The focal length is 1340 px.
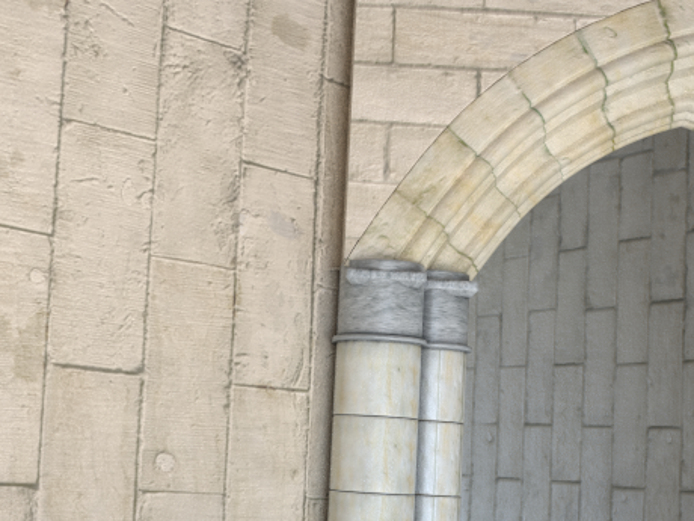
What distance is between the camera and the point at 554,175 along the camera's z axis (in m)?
4.45

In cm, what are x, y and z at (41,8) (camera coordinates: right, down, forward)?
(-83, -68, 360)

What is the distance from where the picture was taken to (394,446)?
4049mm

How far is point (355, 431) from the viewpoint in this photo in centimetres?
406

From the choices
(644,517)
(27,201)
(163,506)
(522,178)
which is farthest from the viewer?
(644,517)

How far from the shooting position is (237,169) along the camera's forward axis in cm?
406

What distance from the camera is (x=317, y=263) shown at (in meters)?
4.28

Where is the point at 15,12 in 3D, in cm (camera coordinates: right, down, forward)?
(-88, -66, 354)

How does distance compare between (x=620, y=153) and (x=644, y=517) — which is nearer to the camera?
(x=644, y=517)

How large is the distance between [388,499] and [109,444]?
2.92 ft

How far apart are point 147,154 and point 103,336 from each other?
0.55 metres

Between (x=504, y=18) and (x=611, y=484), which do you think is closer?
(x=504, y=18)

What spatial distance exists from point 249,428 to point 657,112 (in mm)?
1678

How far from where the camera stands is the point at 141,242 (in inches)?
149

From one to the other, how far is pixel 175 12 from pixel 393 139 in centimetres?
79

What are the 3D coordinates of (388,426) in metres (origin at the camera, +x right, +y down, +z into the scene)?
(0.12, 0.50, 4.05)

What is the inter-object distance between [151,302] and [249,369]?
0.42 meters

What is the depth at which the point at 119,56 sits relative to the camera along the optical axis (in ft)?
12.4

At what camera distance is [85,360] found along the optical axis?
11.9 ft

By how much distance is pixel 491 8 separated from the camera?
4.32m

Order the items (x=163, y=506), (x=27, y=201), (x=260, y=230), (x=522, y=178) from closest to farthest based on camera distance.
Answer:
(x=27, y=201) < (x=163, y=506) < (x=260, y=230) < (x=522, y=178)

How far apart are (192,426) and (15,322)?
2.18 feet

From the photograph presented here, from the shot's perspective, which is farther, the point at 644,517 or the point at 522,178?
the point at 644,517
